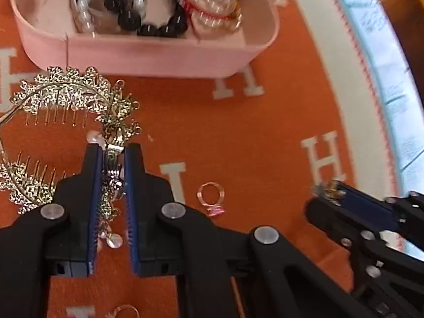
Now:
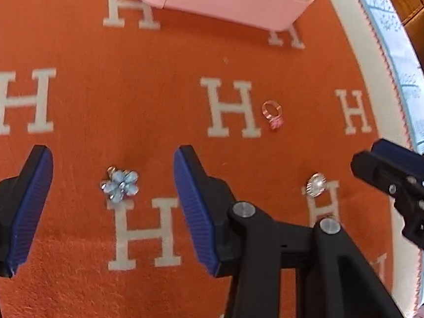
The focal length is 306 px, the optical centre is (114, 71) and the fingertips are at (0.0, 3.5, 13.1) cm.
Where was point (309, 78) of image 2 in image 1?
[268, 133]
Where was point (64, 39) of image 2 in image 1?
out of view
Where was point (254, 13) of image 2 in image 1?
[191, 64]
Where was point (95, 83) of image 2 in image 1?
out of view
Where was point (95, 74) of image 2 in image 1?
out of view
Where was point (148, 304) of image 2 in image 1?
out of view
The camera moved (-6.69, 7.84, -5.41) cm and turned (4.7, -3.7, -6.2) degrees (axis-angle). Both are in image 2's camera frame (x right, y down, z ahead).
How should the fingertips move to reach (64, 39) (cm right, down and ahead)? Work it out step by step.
In image 1: out of view, so can't triangulate
Depth ≈ 25.2 cm
Right of the camera = (x - centre x) · depth / focal length = (64 - 114) · 25.2 / 306 = -4.1 cm
Down from the camera = (y - centre y) · depth / focal length = (39 - 71) · 25.2 / 306 = -2.6 cm
From the fingertips = (right, down, depth) - fingertips = (-4.1, -2.6, 25.2) - (0.0, 3.5, 13.1) = (-4.1, -6.1, 12.1) cm
Between the fingers? no
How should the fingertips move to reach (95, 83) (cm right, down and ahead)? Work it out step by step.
In image 1: out of view, so can't triangulate
Depth ≈ 23.7 cm
Right of the camera = (x - centre x) · depth / focal length = (95 - 114) · 23.7 / 306 = -1.5 cm
Down from the camera = (y - centre y) · depth / focal length = (83 - 71) · 23.7 / 306 = 0.9 cm
From the fingertips = (right, down, depth) - fingertips = (-1.5, 0.9, 23.7) - (0.0, 3.5, 13.1) = (-1.5, -2.6, 10.6) cm
Between the fingers? no
